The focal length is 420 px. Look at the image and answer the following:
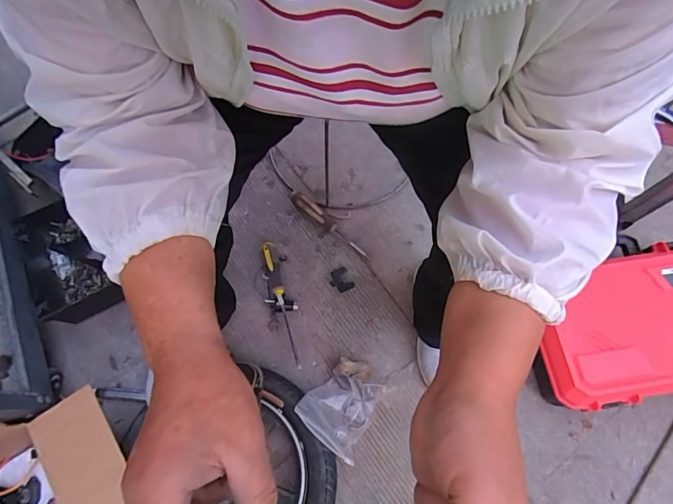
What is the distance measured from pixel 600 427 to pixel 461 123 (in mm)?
689

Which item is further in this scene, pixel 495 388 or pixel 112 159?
pixel 112 159

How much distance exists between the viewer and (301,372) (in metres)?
0.789

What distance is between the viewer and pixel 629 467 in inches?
29.87

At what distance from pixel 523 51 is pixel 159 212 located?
25.4 cm

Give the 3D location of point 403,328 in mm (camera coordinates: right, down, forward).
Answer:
(131, 150, 826)

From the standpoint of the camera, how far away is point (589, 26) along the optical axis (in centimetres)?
22.1

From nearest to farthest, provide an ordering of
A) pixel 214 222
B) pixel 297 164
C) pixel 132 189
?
pixel 132 189 < pixel 214 222 < pixel 297 164

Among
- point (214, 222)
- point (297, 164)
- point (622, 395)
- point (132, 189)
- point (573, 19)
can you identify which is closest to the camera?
point (573, 19)

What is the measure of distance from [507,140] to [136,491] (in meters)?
0.319

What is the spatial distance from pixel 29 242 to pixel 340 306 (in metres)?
0.608

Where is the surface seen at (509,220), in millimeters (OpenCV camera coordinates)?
(122, -22, 296)

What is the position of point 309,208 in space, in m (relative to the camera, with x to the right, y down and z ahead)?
(-0.056, -0.091, 0.883)

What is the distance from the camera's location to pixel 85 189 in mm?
282

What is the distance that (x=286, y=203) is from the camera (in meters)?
0.905

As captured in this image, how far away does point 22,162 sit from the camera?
0.861 metres

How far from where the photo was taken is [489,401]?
23.8 centimetres

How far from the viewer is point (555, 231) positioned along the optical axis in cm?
28.1

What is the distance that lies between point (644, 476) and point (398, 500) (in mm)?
449

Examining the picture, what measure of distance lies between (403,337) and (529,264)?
57.9 centimetres

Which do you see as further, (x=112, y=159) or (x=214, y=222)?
(x=214, y=222)

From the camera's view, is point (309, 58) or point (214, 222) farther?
point (214, 222)

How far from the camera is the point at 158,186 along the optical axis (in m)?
0.284
